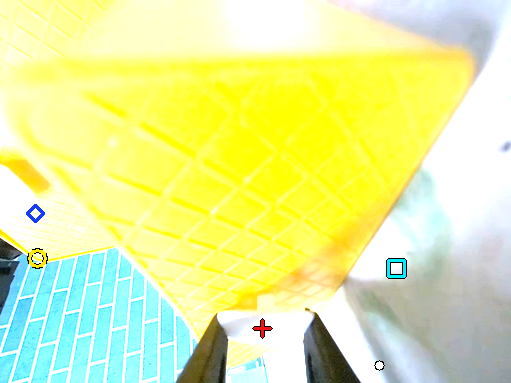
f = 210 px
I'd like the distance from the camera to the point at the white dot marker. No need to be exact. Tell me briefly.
It's 8 cm away.
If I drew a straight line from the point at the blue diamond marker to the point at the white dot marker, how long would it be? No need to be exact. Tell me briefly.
That's roughly 24 cm.
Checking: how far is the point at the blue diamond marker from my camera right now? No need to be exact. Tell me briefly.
17 cm.
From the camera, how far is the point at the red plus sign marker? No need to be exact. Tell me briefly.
8 cm.
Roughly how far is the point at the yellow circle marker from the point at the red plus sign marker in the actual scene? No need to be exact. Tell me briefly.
About 25 cm apart.
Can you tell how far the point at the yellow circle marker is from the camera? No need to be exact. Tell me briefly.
21 cm from the camera.
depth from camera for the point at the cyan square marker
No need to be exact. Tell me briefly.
Maybe 6 cm.
